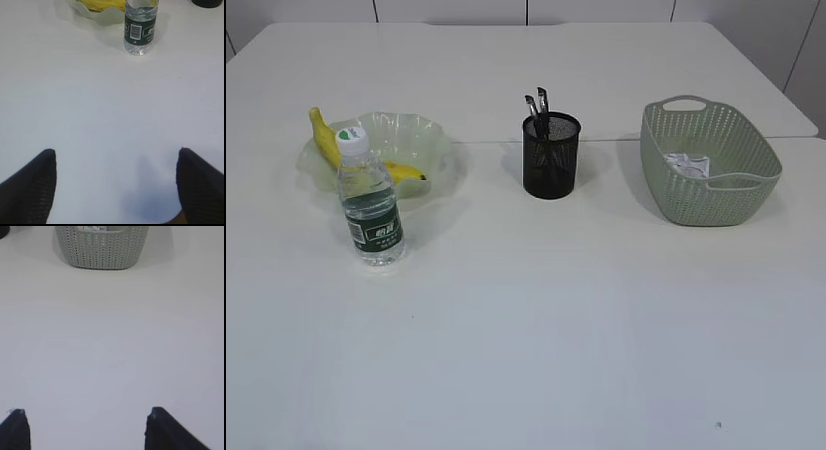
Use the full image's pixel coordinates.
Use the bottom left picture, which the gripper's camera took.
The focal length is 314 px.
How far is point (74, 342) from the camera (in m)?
0.426
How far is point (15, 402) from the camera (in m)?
0.370
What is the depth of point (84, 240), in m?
0.472
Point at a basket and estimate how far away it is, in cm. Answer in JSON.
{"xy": [102, 245], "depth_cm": 47.5}
